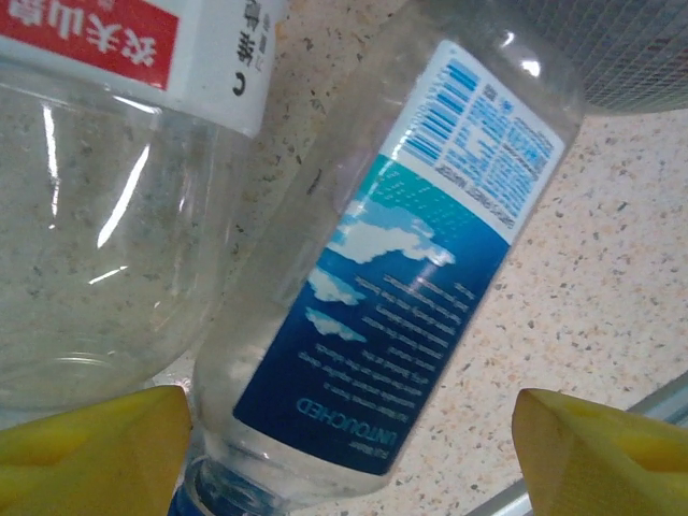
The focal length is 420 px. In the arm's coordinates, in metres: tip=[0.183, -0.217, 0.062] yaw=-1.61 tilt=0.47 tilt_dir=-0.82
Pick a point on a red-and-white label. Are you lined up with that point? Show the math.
Red-and-white label: at (125, 38)
Going straight down, the gripper lands at: (349, 411)
Offset right in the image ~ -0.039 m
Offset up in the image ~ 0.070 m
Image right, in the arm's axes = (cos(yaw), sin(yaw)) = (cos(-1.61), sin(-1.61)) = (-0.039, -0.999)
Image up, in the arm's axes = (-sin(yaw), cos(yaw)) = (0.999, -0.039)
Move = offset right * image right + offset up * image up = -0.039 * (-0.039, -0.999) + 0.070 * (0.999, -0.039) = (0.071, 0.036) m
New position = tip + move = (0.183, -0.217) + (0.071, 0.036) = (0.254, -0.181) m
Length of the move = sqrt(0.071**2 + 0.036**2) = 0.080 m
Lined up (within 0.02 m)? 0.080 >= 0.02, so no
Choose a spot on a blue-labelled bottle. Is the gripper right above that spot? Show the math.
Blue-labelled bottle: at (361, 285)
Going straight down, the gripper lands at: (349, 411)
Offset right in the image ~ 0.001 m
Offset up in the image ~ 0.029 m
Image right, in the arm's axes = (cos(yaw), sin(yaw)) = (cos(-1.61), sin(-1.61)) = (-0.039, -0.999)
Image up, in the arm's axes = (-sin(yaw), cos(yaw)) = (0.999, -0.039)
Move = offset right * image right + offset up * image up = 0.001 * (-0.039, -0.999) + 0.029 * (0.999, -0.039) = (0.029, -0.002) m
New position = tip + move = (0.183, -0.217) + (0.029, -0.002) = (0.212, -0.219) m
Length of the move = sqrt(0.029**2 + (-0.002)**2) = 0.029 m
Lined up (within 0.02 m)? 0.029 >= 0.02, so no
